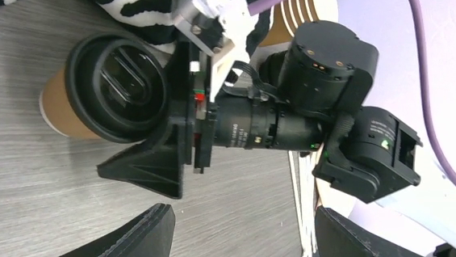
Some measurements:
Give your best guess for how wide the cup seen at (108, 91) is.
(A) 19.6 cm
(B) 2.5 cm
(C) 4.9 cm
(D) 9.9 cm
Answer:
(D)
